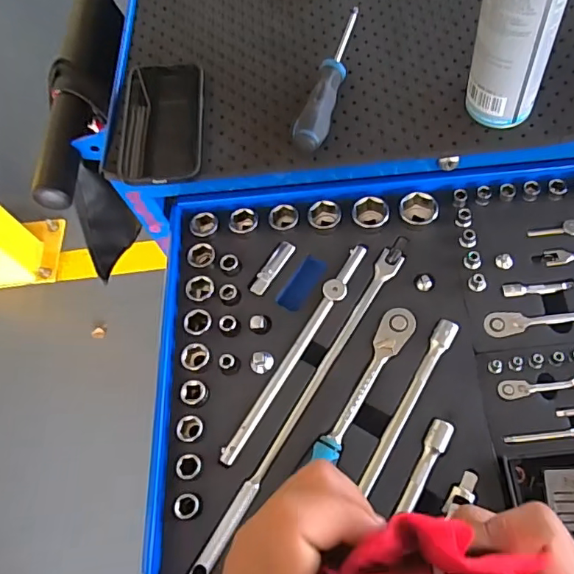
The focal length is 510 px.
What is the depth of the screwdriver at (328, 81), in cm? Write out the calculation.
Opposite edges: (358, 8), (296, 146)
True span parallel to the image plane ≈ 15.5 cm
Span in pixels = √((358 - 296)² + (146 - 8)²) = 151 px
Depth = focal length · true span / span in pixels = 510 · 15.5 / 151 = 52.4 cm
